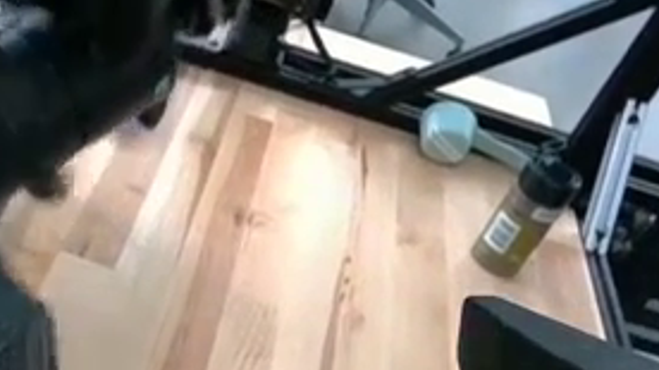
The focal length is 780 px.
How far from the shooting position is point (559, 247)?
794 millimetres

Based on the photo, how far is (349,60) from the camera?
0.92 m

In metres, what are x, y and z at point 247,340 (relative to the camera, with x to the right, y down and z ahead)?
(-0.062, 0.114, 0.564)

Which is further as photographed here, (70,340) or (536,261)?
(536,261)

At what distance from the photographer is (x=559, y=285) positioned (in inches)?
29.32

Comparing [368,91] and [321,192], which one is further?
[368,91]

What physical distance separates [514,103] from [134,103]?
72.8 cm

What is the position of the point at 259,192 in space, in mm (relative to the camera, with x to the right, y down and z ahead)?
(-66, 7, 706)

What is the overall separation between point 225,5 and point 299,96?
53.2 centimetres

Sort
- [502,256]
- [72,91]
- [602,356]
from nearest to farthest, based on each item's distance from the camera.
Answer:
[602,356]
[72,91]
[502,256]

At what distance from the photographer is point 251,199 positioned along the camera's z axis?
0.69m

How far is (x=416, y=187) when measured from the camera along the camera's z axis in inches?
31.21

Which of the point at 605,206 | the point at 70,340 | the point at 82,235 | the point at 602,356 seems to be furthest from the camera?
the point at 605,206

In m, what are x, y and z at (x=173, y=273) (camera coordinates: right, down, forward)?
(-0.122, 0.068, 0.589)

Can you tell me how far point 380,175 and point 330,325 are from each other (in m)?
0.23

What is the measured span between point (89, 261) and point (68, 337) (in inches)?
3.05

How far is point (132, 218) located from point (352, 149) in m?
0.27

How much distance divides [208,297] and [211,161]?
0.568 feet

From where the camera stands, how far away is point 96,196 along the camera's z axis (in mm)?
627

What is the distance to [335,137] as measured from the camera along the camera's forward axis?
2.678 feet

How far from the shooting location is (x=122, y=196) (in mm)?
638

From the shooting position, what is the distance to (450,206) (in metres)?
0.79

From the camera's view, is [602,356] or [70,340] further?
[70,340]
